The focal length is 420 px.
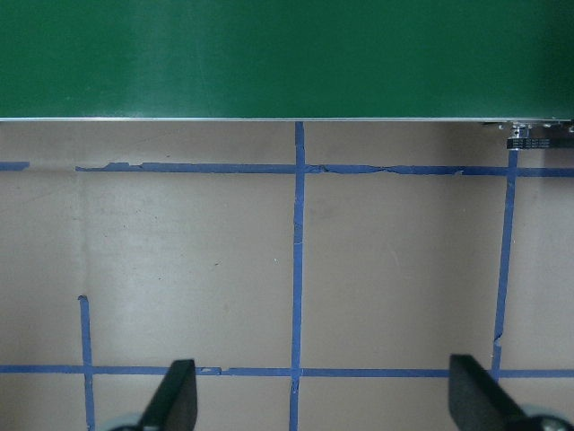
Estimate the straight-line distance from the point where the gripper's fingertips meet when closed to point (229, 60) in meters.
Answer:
0.303

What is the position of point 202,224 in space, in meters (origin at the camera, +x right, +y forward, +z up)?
(-0.098, 0.473, -0.010)

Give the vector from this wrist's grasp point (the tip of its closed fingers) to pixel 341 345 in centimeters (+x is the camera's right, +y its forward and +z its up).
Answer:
(5.0, 33.2, -9.5)

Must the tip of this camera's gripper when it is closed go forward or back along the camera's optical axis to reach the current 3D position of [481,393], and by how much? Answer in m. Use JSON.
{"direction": "back", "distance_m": 0.040}

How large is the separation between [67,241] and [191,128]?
0.192 metres

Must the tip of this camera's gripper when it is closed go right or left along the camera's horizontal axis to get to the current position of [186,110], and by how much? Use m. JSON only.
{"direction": "left", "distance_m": 0.106}

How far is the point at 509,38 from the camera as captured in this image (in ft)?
1.237

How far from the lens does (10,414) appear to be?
503 mm

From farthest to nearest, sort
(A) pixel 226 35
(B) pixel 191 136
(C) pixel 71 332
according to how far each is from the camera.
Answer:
(C) pixel 71 332, (B) pixel 191 136, (A) pixel 226 35

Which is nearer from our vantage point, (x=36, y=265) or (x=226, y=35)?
(x=226, y=35)

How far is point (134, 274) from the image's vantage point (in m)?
0.480

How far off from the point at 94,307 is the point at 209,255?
14.9 cm

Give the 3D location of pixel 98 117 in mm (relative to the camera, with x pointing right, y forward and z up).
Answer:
(-176, 384, 91)

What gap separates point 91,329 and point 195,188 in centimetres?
20.8

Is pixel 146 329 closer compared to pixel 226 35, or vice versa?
pixel 226 35

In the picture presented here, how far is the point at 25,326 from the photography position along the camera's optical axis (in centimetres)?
48.8

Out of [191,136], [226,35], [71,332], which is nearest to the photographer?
[226,35]

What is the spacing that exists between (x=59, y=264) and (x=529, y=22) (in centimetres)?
54.4

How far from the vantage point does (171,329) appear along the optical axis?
19.26 inches

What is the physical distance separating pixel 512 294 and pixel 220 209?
1.156 ft

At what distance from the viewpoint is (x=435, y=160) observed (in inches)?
18.25

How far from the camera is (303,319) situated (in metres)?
0.488

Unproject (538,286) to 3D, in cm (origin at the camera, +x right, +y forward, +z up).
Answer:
(29.0, 48.3, -8.3)

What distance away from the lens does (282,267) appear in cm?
48.0

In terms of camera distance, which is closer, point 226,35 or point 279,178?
point 226,35

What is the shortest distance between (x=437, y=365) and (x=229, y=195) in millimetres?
316

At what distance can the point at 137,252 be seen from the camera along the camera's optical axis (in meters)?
0.477
